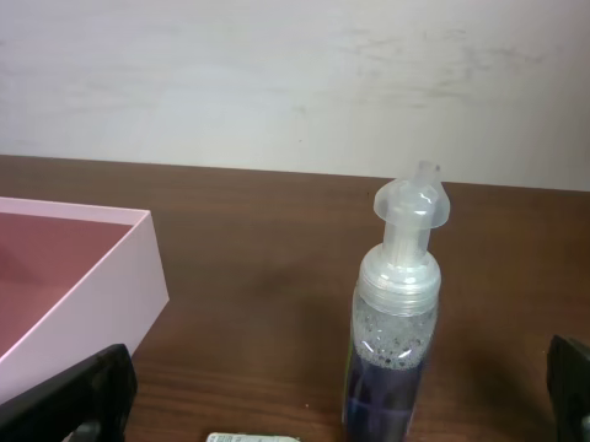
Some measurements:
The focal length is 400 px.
(1) Please estimate how far the surface at x=210, y=283 lies from the surface at x=330, y=322.
A. 187 mm
B. 126 mm
C. 85 mm
Solution: B
(2) Judging by depth only, is the surface at x=48, y=140 nearer to the viewer than the surface at x=346, y=258?
A. Yes
B. No
Solution: B
(3) In terms of distance from the camera, by what margin does the surface at x=524, y=161 exceed the surface at x=330, y=322?
A. 338 mm
B. 225 mm
C. 150 mm
Solution: B
(4) Given the surface at x=14, y=116 and the surface at x=200, y=193, return the one closer to the camera.
A. the surface at x=14, y=116
B. the surface at x=200, y=193
Solution: B
(5) Can you tell how far the surface at x=210, y=283 is from the camera?
A. 397 mm
B. 202 mm
Solution: A
